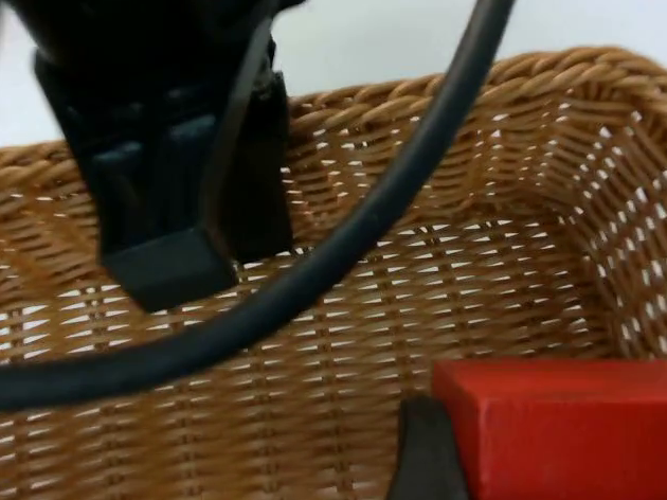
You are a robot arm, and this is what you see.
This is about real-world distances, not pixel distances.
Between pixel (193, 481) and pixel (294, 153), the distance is 147 mm.
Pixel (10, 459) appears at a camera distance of 276 mm.
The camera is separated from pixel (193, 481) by 278 mm.
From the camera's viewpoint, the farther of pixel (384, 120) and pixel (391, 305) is pixel (391, 305).
